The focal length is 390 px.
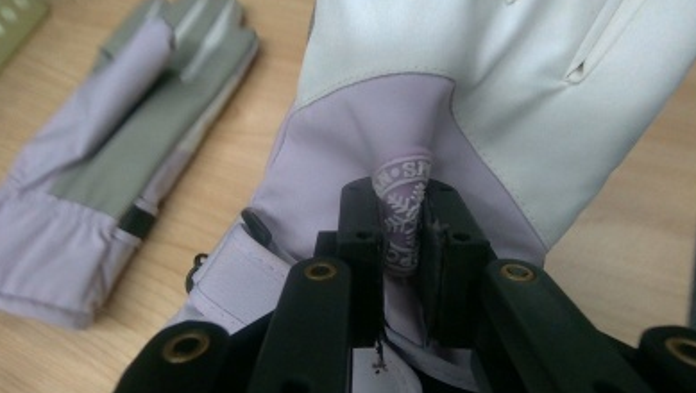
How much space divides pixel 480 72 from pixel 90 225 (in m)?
0.220

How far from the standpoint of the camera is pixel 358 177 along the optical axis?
107mm

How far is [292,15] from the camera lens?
0.297 metres

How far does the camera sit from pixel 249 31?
268 mm

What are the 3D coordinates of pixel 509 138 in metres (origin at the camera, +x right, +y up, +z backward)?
(0.044, 0.016, -0.105)

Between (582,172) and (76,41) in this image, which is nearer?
(582,172)

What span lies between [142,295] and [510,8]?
0.236 m

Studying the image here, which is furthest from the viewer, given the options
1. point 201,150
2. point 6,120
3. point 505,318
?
point 6,120

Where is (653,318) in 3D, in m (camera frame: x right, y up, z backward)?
(0.147, -0.059, -0.182)

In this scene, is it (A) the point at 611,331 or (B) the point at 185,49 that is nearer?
(A) the point at 611,331

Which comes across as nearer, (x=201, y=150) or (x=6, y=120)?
(x=201, y=150)

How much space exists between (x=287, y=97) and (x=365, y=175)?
0.180 m

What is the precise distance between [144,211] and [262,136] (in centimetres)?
8.4

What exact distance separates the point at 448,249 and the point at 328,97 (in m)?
0.051

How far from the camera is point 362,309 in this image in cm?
7.9

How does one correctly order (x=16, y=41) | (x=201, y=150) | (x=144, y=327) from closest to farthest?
(x=144, y=327) < (x=201, y=150) < (x=16, y=41)

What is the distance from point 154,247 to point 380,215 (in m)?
0.197

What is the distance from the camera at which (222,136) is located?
264 millimetres

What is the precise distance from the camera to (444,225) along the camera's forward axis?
8.1 centimetres

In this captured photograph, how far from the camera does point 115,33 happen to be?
0.951 feet

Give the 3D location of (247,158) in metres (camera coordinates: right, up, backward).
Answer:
(-0.065, 0.025, -0.254)

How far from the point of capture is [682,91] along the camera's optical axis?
8.72 inches

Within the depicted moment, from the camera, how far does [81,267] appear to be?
0.210m
